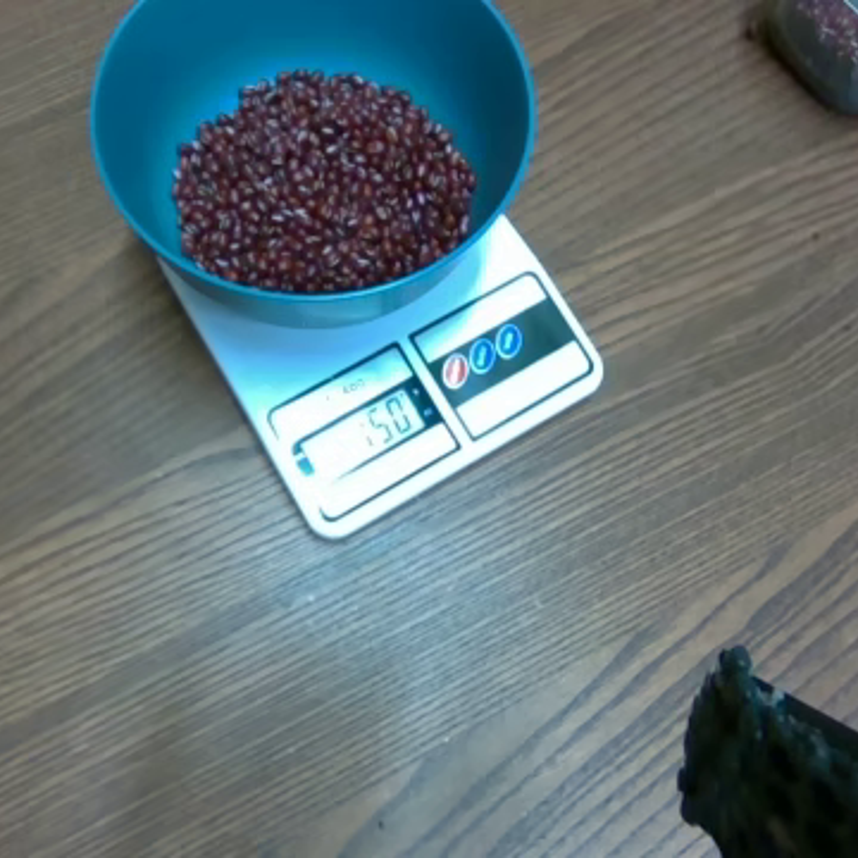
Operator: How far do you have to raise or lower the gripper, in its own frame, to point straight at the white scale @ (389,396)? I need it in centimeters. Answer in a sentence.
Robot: The up/down offset of the white scale @ (389,396) from the tool axis, in the tool frame, is 6.5 cm down.
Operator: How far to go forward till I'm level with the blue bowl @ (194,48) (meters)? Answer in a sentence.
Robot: Along the gripper's pointing direction, the blue bowl @ (194,48) lies ahead of the fingertips by 0.302 m.
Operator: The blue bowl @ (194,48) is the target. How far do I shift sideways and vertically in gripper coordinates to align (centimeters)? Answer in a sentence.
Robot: Aligning the claw with the blue bowl @ (194,48) in the end effector's frame takes 6.2 cm left and 7.4 cm up.
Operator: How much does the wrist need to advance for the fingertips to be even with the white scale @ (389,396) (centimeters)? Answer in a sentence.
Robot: The approach-axis offset between the TCP and the white scale @ (389,396) is 24.5 cm.
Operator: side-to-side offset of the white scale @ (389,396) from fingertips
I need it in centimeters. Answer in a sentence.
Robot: The lateral shift required before the jaws line up with the white scale @ (389,396) is 2.3 cm right.
